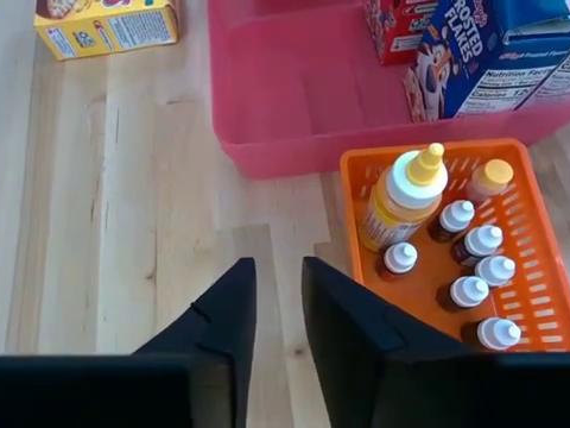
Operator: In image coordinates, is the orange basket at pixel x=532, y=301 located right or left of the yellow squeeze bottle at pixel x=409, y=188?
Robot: right
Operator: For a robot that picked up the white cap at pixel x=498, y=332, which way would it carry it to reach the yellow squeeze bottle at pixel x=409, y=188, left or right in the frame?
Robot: left
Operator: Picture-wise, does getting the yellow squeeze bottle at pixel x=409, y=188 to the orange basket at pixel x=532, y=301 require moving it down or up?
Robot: down
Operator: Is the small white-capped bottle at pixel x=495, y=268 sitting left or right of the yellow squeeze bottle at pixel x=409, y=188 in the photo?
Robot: right
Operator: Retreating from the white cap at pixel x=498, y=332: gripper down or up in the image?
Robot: up
